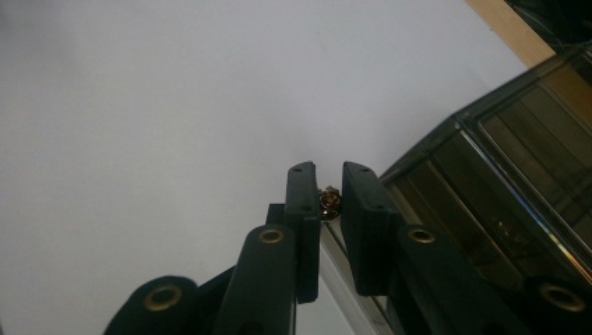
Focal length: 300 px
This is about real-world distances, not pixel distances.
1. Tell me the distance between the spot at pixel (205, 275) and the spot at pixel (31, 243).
My estimate is 11.0cm.
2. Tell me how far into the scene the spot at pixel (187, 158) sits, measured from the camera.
Close to 23.0cm.
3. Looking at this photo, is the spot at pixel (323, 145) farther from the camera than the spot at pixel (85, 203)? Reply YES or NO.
YES
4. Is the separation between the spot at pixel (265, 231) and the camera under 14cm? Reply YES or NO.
YES
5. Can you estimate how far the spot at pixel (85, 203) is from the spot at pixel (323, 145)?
About 17.8cm apart.
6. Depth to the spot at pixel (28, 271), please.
Its depth is about 18.3cm.
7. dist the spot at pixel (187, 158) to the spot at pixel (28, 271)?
Looks like 11.7cm.
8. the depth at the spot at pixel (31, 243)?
Roughly 18.9cm from the viewpoint.
